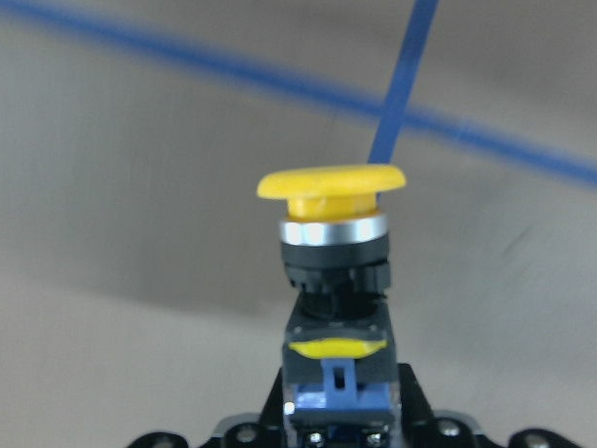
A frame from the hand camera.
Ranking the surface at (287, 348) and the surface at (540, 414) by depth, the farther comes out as the surface at (540, 414).
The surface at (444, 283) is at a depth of 0.228 m.
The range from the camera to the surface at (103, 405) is 0.236 m.
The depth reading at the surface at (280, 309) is 0.229 m.
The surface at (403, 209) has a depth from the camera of 0.222 m.
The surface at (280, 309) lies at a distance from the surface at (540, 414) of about 0.153 m.
